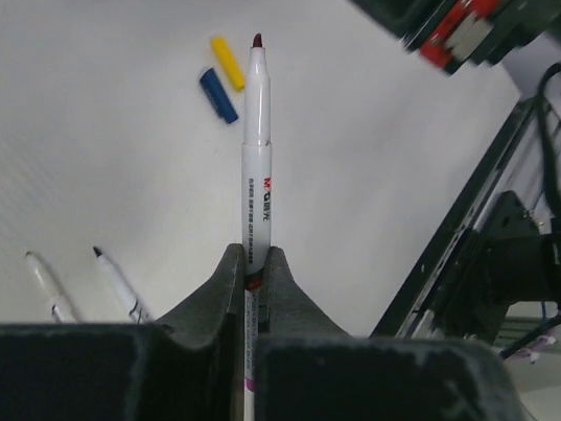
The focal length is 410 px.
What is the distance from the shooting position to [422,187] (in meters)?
0.41

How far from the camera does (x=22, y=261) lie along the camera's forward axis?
22.5cm

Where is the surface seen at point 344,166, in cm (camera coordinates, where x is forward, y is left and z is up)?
(35.8, -5.6, 3.8)

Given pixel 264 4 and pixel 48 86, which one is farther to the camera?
pixel 264 4

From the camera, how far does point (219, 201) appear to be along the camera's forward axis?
29.3 centimetres

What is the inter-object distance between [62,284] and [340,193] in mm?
219

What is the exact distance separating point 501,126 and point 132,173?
1.471ft

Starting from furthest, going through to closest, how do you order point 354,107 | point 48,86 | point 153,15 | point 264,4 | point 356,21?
point 356,21
point 354,107
point 264,4
point 153,15
point 48,86

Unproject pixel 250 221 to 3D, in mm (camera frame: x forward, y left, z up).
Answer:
(131, 10, -4)

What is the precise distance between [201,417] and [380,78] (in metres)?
0.40

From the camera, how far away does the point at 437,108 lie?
44.3cm

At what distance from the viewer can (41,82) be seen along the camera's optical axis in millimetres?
247

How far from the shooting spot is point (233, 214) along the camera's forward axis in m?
0.30

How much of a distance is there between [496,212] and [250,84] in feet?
1.33

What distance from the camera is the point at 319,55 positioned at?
0.37 metres

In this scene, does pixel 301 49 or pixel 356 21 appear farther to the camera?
pixel 356 21

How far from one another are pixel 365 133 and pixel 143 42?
0.20m

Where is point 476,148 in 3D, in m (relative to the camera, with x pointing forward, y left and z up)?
(0.466, -0.224, 0.070)

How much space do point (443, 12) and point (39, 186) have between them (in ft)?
0.76

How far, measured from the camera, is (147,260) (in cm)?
25.9

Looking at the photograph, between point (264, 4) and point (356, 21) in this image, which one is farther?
point (356, 21)

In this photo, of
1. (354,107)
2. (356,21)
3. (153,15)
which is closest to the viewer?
(153,15)

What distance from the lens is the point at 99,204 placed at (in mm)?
251
